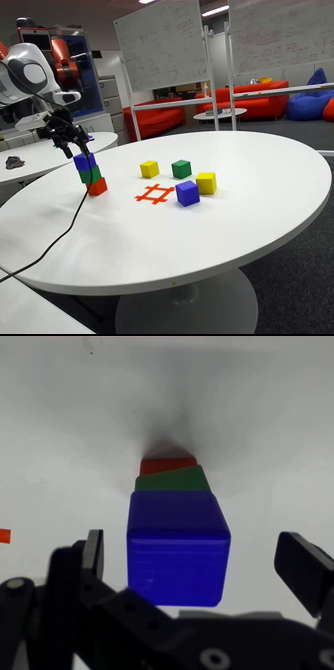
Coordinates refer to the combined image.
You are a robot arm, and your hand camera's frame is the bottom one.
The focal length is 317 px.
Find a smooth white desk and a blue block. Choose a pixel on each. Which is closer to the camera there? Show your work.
Smooth white desk: pixel (43, 419), depth ≈ 27.9 cm
Blue block: pixel (178, 547), depth ≈ 15.2 cm
Comparison: 15.2 < 27.9
Answer: blue block
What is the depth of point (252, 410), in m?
0.27
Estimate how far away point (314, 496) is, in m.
0.30
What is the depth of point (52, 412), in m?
0.28
